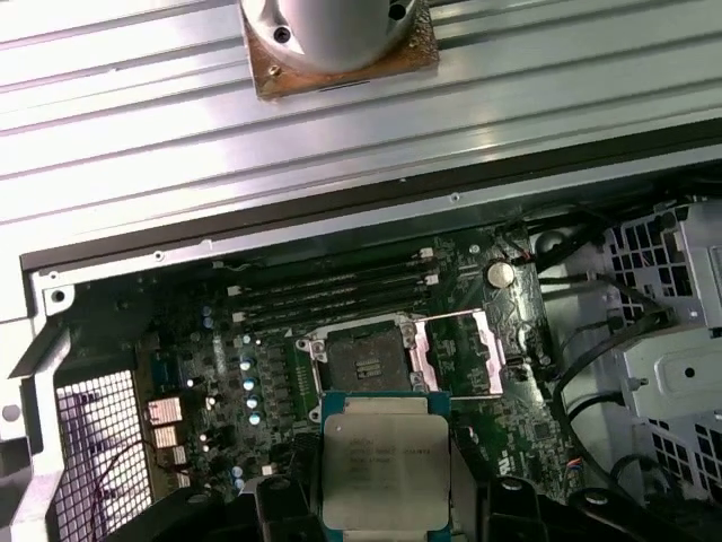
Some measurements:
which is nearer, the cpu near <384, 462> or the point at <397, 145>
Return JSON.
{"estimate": "cpu near <384, 462>"}
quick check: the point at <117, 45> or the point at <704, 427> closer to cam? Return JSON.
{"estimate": "point at <704, 427>"}
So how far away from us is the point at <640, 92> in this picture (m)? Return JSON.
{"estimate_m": 0.374}
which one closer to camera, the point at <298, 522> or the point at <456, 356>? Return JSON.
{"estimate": "point at <298, 522>"}
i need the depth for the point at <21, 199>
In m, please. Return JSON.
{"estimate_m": 0.379}
